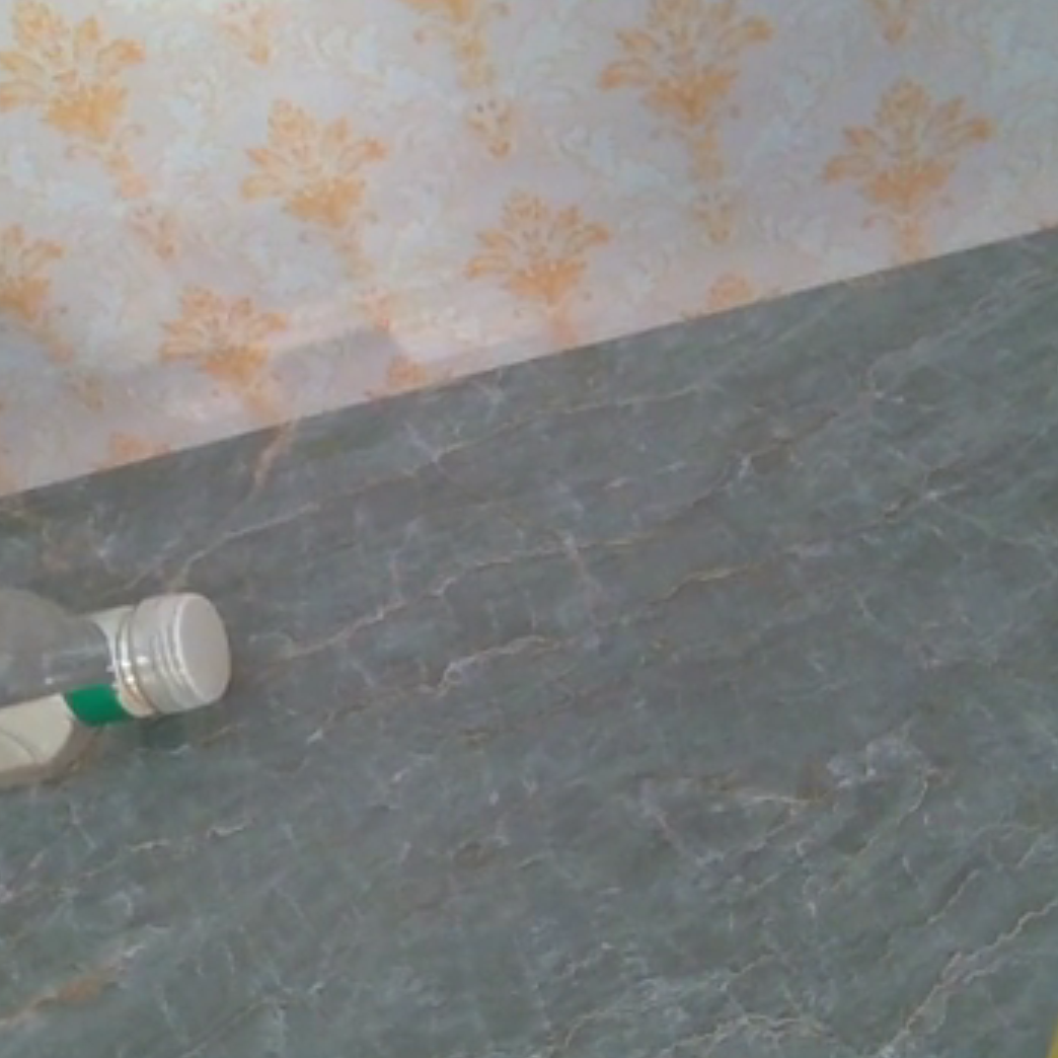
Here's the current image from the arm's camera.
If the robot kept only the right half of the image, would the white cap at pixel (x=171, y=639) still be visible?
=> No.
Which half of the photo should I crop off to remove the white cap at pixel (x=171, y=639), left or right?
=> Left.
